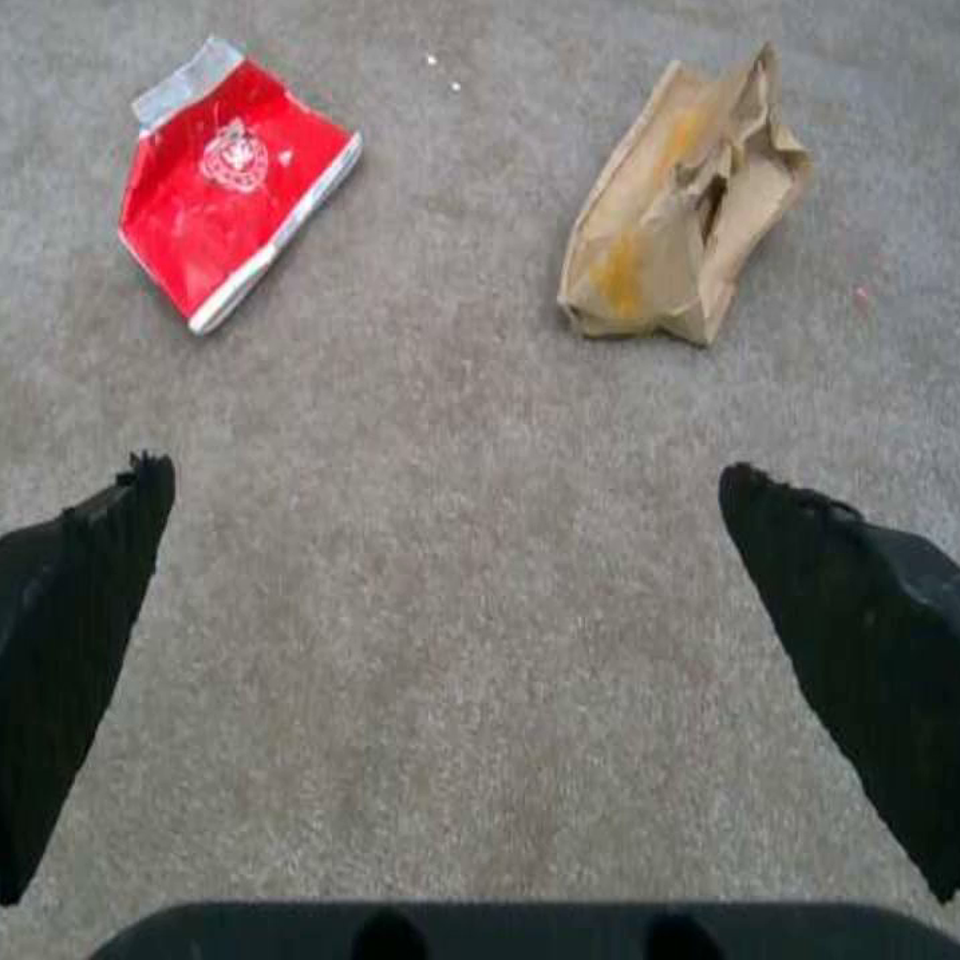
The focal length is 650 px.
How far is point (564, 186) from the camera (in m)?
0.45
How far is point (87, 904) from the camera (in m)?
0.25
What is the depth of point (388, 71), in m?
0.51
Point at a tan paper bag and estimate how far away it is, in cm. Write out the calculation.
Pixel: (678, 216)
Edge pixels: (612, 152), (760, 239)
Size in the image = sqrt((760 - 612)^2 + (239 - 152)^2) = 172 px
Actual size: about 9.8 cm
Depth = focal length * actual size / size in the image = 650 * 9.8 / 172 = 37.0 cm
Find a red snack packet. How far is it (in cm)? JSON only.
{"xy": [233, 178], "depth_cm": 39.0}
